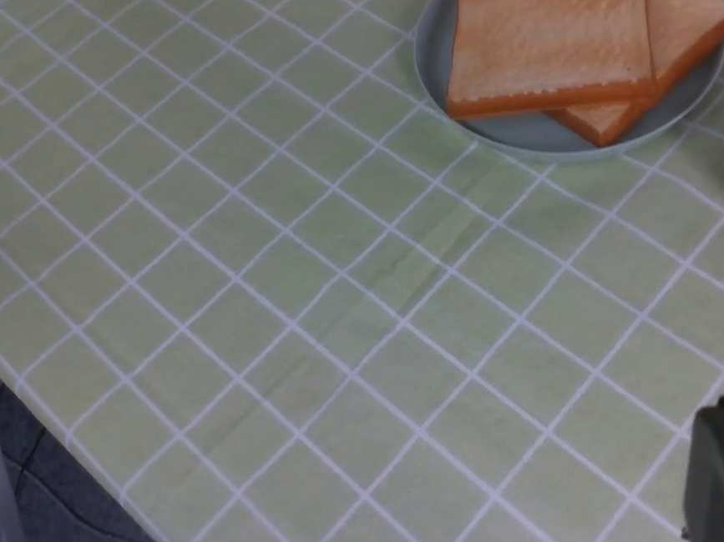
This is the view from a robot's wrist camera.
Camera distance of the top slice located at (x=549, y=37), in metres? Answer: Roughly 0.428 m.
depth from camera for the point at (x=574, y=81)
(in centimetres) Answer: Roughly 40.7 cm.
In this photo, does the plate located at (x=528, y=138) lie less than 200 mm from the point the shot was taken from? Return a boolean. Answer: False
